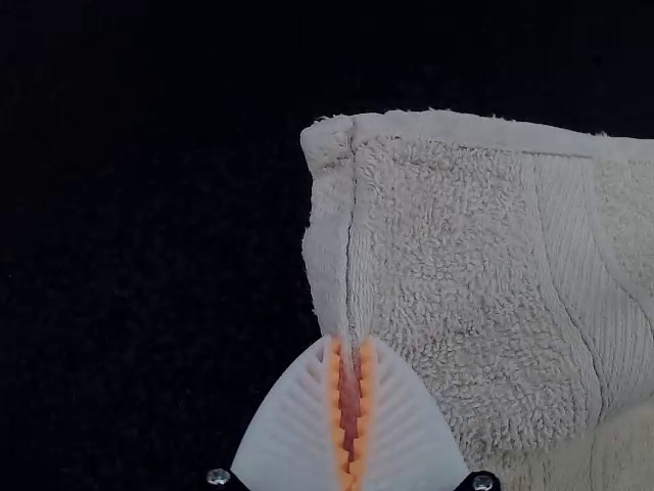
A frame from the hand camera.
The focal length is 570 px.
(1) depth check: point x=179, y=361 vs point x=401, y=88, which is farther
Solution: Probably point x=401, y=88.
(2) depth check: point x=123, y=197 vs point x=617, y=259, which is farther
Solution: Probably point x=123, y=197.
(3) Next, the distance between point x=123, y=197 and point x=541, y=326. Answer in centimeters.
Solution: Around 14.5 cm, point to point.
